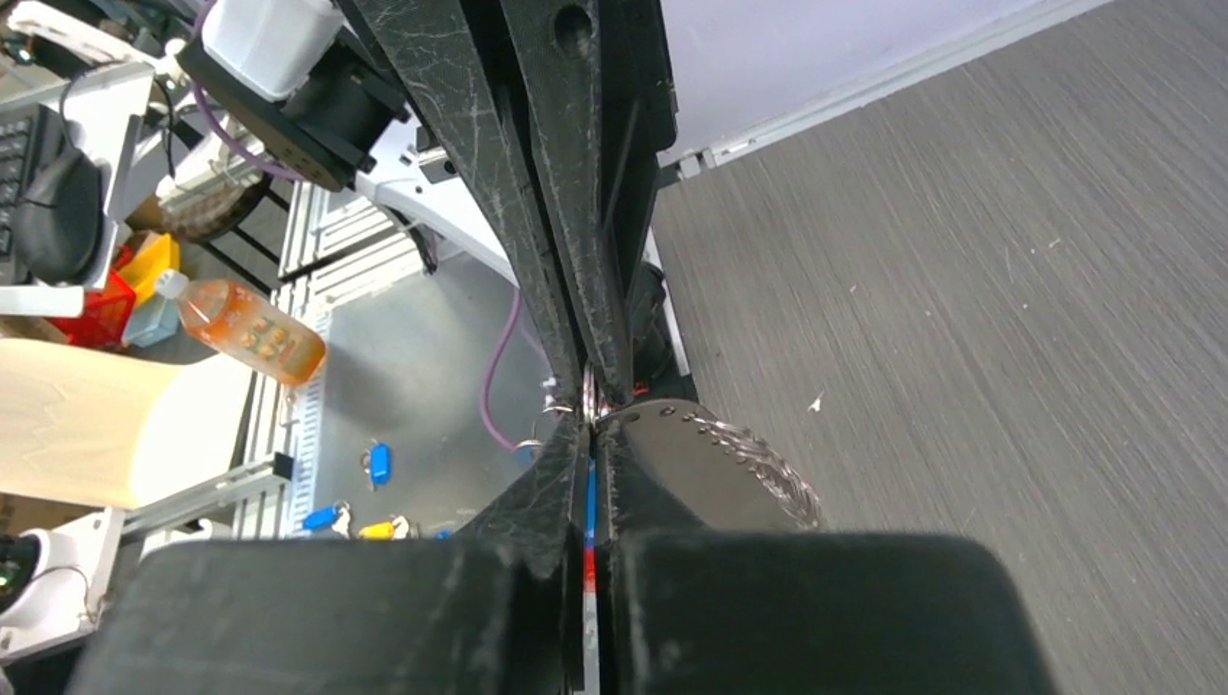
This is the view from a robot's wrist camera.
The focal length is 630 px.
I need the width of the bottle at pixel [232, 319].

3.0 in

